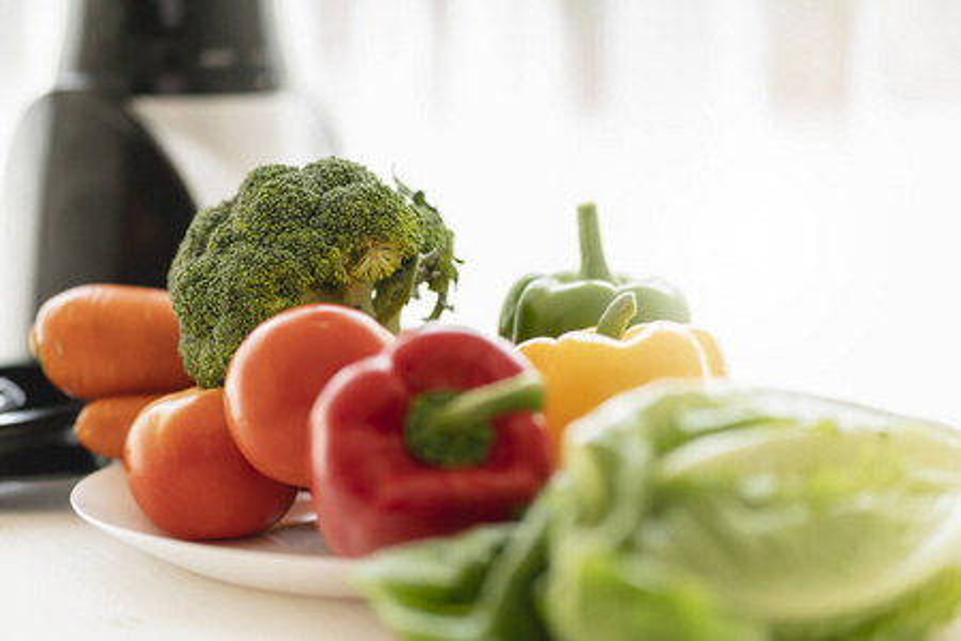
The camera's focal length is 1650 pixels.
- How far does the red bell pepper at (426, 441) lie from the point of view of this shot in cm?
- 58.6 cm
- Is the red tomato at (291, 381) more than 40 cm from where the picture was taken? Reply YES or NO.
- YES
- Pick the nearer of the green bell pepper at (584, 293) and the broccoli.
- the broccoli
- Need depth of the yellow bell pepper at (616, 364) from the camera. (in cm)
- 73.3 cm
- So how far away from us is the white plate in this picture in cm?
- 66.3 cm
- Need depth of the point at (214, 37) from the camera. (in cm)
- 102.9 cm
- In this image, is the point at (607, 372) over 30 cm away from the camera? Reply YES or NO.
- YES
